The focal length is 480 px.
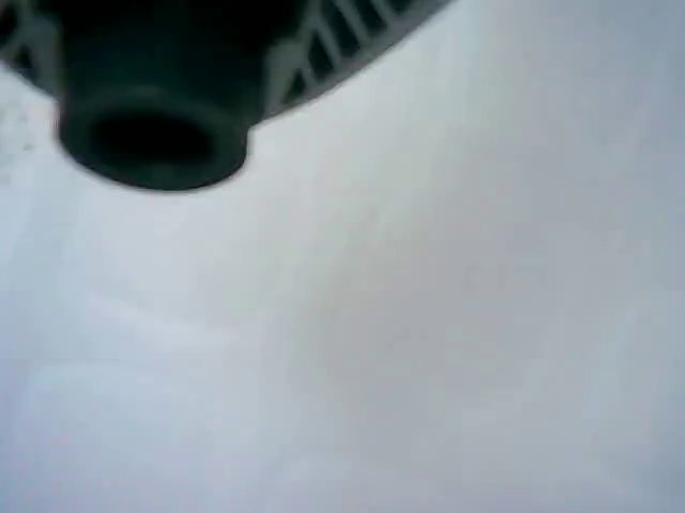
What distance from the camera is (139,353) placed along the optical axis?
0.258 metres

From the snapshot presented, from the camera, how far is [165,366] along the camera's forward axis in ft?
0.845

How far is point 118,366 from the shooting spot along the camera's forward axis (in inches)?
10.05

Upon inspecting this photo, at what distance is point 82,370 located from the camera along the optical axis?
0.253 metres

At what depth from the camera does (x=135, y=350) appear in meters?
0.258

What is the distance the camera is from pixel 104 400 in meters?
0.250
